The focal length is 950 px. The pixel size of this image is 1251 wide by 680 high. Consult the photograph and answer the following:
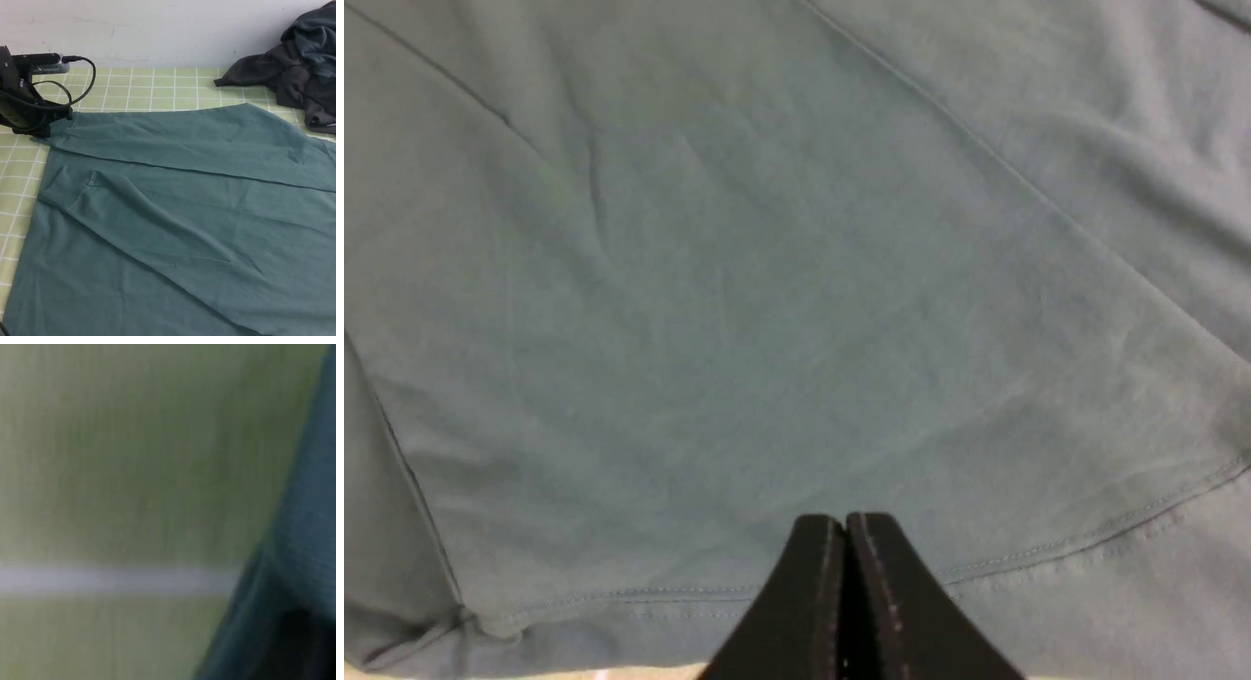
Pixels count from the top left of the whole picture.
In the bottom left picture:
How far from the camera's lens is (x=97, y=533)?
0.13 metres

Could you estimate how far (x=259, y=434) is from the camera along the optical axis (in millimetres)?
127

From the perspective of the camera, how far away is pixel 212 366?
12.7 cm

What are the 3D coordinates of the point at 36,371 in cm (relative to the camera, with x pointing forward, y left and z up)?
(12.9, 1.7, 1.8)

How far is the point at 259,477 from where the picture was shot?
0.417ft

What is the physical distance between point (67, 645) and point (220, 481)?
0.093ft

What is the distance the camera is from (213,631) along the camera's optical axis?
0.416 ft

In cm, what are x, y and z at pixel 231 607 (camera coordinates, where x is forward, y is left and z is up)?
(12.7, -0.8, -1.3)

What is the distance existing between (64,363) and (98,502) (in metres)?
0.02

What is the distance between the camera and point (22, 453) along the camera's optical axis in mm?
129

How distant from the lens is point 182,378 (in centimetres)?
12.7

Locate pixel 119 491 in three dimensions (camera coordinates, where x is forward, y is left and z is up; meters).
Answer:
(0.127, 0.006, 0.003)

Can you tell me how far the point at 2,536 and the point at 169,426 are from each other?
0.083 ft

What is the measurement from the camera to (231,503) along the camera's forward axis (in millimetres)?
127

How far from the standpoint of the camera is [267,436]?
0.13m

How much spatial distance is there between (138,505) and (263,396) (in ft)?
0.07
